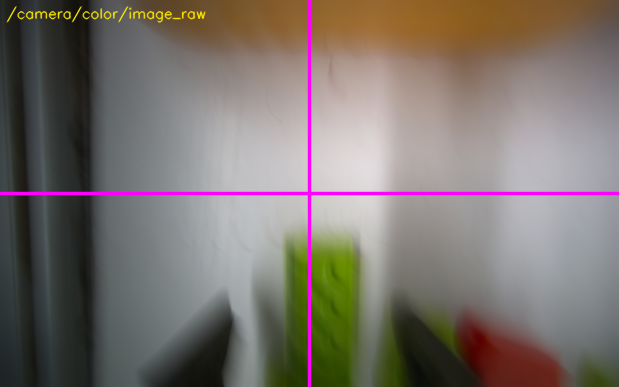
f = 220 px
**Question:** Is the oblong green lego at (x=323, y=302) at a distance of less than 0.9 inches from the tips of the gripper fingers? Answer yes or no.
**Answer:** Yes.

